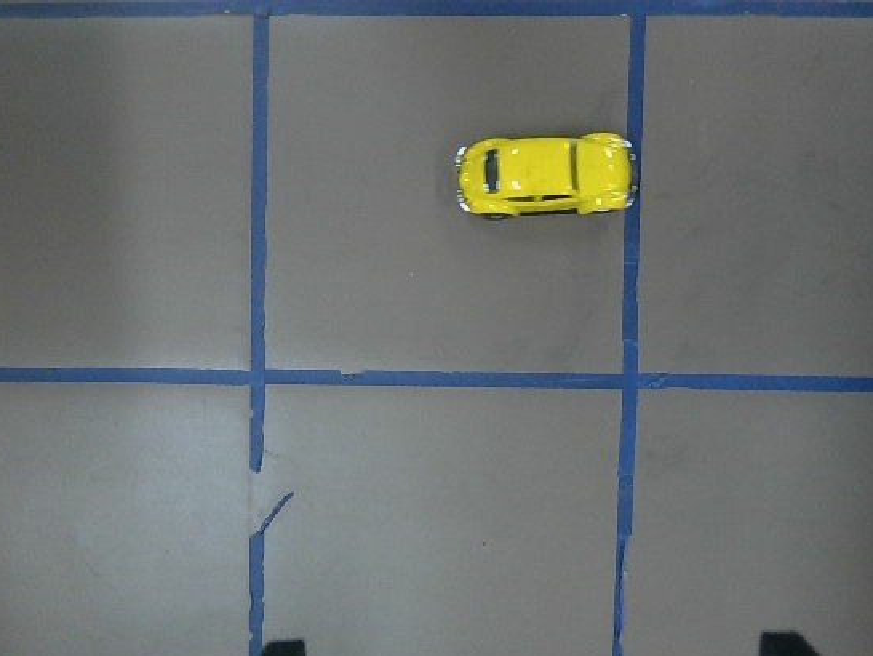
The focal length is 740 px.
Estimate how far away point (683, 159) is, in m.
0.481
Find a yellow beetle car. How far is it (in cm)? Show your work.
Location: (510, 176)
Edges: (460, 180), (637, 171)
Size in the image = √((637 - 460)² + (180 - 171)²) = 177 px
Physical size ≈ 11.2 cm
Depth = focal length · physical size / size in the image = 740 · 11.2 / 177 = 46.8 cm
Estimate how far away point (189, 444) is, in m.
0.499
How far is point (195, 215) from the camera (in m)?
0.490
